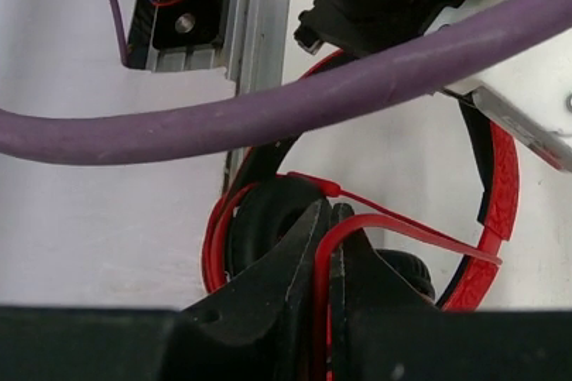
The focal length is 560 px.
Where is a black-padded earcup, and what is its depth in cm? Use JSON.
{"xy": [277, 202], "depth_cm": 29.9}
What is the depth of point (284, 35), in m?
0.49
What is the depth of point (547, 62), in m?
0.14
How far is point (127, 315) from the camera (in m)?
0.03
